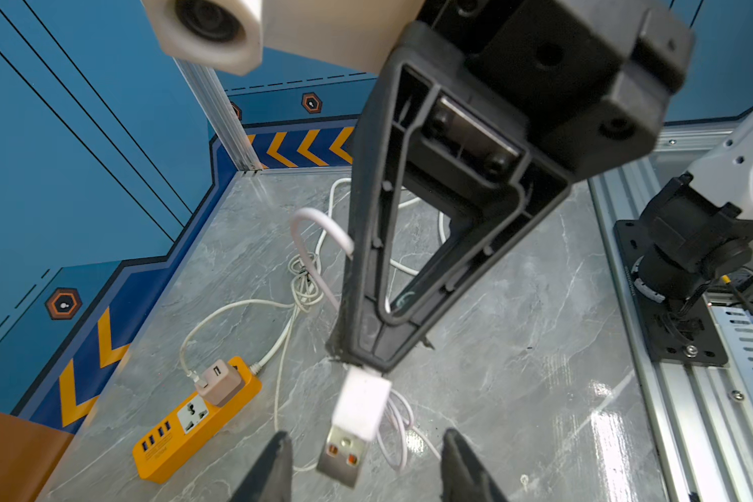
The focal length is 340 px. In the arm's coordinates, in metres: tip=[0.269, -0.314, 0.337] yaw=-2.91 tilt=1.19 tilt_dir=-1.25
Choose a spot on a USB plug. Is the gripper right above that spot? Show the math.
USB plug: at (359, 404)
Going straight down, the gripper lands at: (369, 447)
Error right in the picture ≈ -0.002 m
Error up in the picture ≈ 0.010 m
Picture right, in the arm's axes = (cos(yaw), sin(yaw)) = (cos(-2.91), sin(-2.91)) = (-0.973, -0.230)
Picture up, in the arm's axes = (-sin(yaw), cos(yaw)) = (0.230, -0.973)
Move = error right * picture right + error up * picture up = -0.002 * (-0.973, -0.230) + 0.010 * (0.230, -0.973) = (0.004, -0.009) m
New position = tip + move = (0.269, -0.314) + (0.004, -0.009) = (0.273, -0.323) m
Length of the move = sqrt(0.004^2 + (-0.009)^2) = 0.010 m
Lined up (within 0.02 m)? 0.010 < 0.02, so yes
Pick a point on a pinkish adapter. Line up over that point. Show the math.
Pinkish adapter: at (217, 380)
Going straight down, the gripper lands at: (369, 447)
Error right in the picture ≈ -0.238 m
Error up in the picture ≈ 0.133 m
Picture right, in the arm's axes = (cos(yaw), sin(yaw)) = (cos(-2.91), sin(-2.91)) = (-0.973, -0.230)
Picture up, in the arm's axes = (-sin(yaw), cos(yaw)) = (0.230, -0.973)
Move = error right * picture right + error up * picture up = -0.238 * (-0.973, -0.230) + 0.133 * (0.230, -0.973) = (0.262, -0.075) m
New position = tip + move = (0.269, -0.314) + (0.262, -0.075) = (0.531, -0.389) m
Length of the move = sqrt(0.262^2 + (-0.075)^2) = 0.273 m
Lined up already (within 0.02 m)? 0.273 >= 0.02, so no
